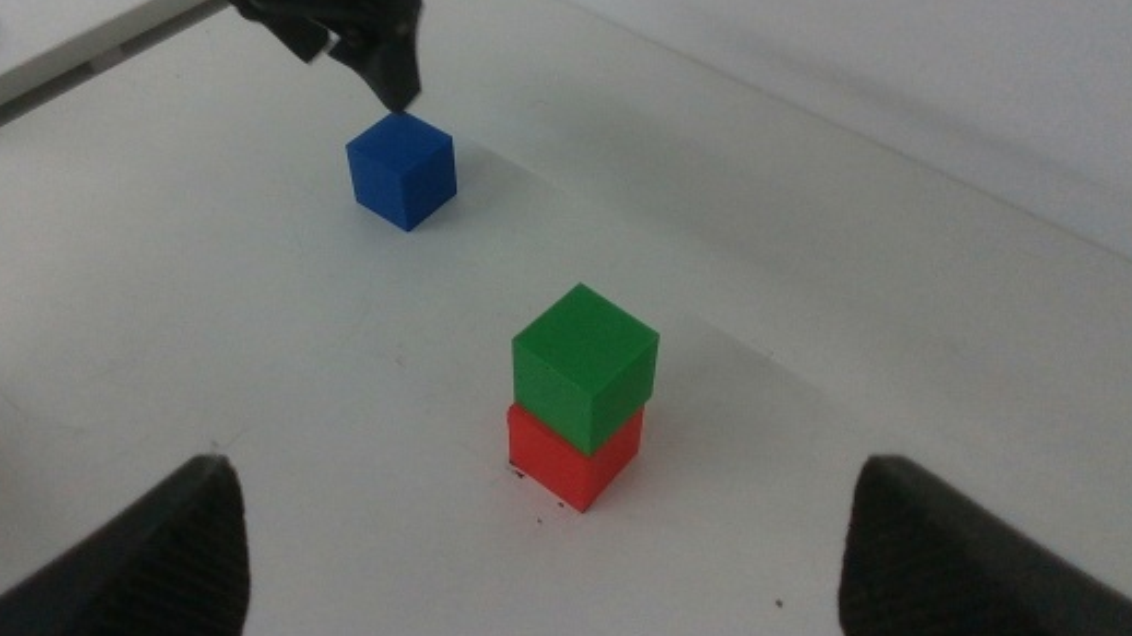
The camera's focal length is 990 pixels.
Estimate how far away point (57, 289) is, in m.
0.634
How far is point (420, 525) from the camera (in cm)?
51.7
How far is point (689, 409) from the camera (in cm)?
55.7
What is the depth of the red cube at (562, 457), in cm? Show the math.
Real size ≈ 6.4 cm
Opposite edges: (510, 456), (630, 460)
Apparent size = √((630 - 510)² + (460 - 456)²) = 120 px
Distance = focal length × real size / apparent size = 990 × 6.4 / 120 = 52.8 cm
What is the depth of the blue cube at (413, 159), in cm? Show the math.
Real size ≈ 7.7 cm
Opposite edges: (359, 203), (446, 133)
Apparent size = √((446 - 359)² + (203 - 133)²) = 112 px
Distance = focal length × real size / apparent size = 990 × 7.7 / 112 = 68.1 cm
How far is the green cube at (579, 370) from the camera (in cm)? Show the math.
Real size ≈ 6.9 cm
Opposite edges: (540, 420), (626, 312)
Apparent size = √((626 - 540)² + (420 - 312)²) = 138 px
Distance = focal length × real size / apparent size = 990 × 6.9 / 138 = 49.5 cm
